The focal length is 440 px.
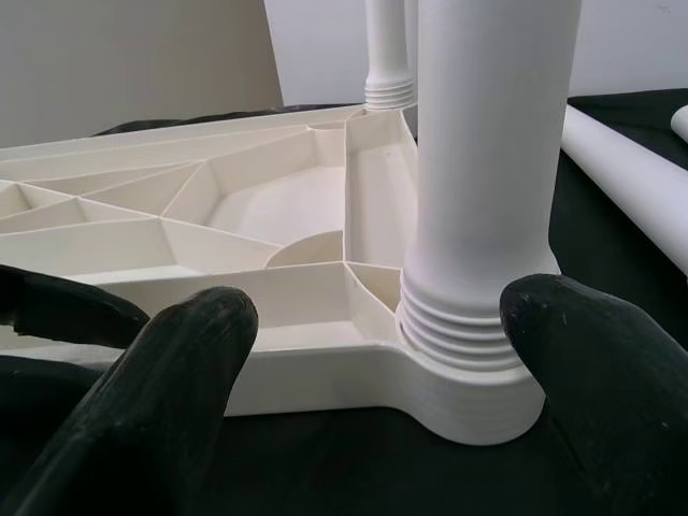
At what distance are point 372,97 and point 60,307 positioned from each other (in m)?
0.306

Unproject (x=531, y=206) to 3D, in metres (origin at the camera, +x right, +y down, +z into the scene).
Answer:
(0.051, -0.012, 0.118)

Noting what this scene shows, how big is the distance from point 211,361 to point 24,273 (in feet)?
0.475

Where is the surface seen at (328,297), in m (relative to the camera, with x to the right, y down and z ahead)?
(-0.007, 0.020, 0.194)

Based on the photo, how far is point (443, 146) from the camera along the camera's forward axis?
4.56 inches

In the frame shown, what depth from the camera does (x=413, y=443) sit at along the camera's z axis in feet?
0.505

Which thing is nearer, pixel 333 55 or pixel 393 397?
pixel 393 397

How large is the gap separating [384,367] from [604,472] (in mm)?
90

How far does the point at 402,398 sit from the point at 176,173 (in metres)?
0.254

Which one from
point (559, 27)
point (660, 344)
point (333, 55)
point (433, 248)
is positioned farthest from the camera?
point (333, 55)

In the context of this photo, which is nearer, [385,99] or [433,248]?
[433,248]

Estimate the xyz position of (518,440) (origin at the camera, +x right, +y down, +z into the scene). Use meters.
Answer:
(0.060, 0.064, 0.148)

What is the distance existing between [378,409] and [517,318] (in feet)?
0.297

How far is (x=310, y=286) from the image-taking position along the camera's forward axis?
19.1 cm

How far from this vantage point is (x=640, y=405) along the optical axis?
6.1 cm

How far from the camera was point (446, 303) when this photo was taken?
133 mm

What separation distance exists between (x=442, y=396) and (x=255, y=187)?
26.6 cm

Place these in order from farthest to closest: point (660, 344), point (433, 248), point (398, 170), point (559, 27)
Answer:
point (398, 170)
point (433, 248)
point (559, 27)
point (660, 344)

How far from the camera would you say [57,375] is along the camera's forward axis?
13.9cm

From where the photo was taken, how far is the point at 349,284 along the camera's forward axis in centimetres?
18.8

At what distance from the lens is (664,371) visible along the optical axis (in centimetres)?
6.1

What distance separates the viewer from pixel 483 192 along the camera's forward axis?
0.115 meters

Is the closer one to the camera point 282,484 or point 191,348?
point 191,348
